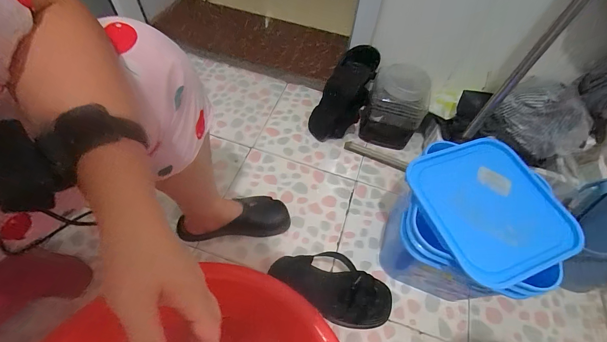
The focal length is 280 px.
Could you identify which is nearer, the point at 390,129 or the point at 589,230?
the point at 589,230

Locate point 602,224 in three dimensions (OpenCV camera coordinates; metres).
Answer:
(0.556, 0.099, 0.530)

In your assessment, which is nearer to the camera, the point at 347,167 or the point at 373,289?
the point at 373,289

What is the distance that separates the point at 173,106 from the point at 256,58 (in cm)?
75.1

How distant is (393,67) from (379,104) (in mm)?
121

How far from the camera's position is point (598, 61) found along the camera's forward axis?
637mm

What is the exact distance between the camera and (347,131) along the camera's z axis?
0.85 m

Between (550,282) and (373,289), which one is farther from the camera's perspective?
(373,289)

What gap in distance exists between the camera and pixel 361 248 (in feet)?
2.21

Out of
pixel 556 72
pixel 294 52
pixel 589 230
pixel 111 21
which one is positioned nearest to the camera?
pixel 111 21

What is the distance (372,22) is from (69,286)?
0.86 meters

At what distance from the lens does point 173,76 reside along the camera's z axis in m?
0.34

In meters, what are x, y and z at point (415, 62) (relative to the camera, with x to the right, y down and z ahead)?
(0.303, -0.293, 0.771)

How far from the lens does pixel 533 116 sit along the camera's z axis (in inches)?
25.04

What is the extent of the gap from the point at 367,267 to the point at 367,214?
5.25 inches

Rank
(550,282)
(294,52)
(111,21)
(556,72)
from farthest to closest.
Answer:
(294,52)
(556,72)
(550,282)
(111,21)

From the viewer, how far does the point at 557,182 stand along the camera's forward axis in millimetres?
703

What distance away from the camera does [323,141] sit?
854mm

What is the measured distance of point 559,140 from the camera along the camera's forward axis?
63.5 centimetres

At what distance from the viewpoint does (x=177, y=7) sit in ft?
3.98

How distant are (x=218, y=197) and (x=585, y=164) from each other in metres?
0.90

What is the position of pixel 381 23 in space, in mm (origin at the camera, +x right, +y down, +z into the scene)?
(193, -365, 704)

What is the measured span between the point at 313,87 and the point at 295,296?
751 mm
